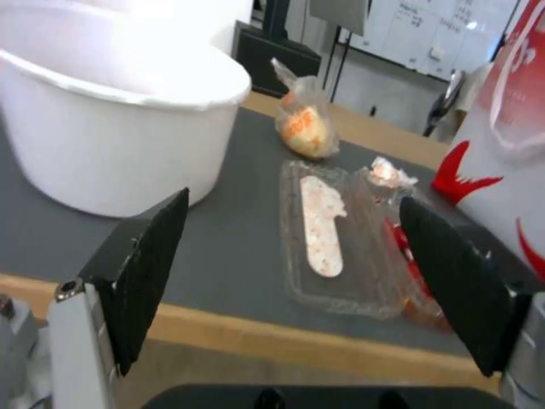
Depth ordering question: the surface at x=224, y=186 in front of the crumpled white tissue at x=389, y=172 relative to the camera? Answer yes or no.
Yes
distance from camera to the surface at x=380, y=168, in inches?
18.2 inches
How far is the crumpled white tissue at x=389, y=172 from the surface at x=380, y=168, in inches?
0.6 inches
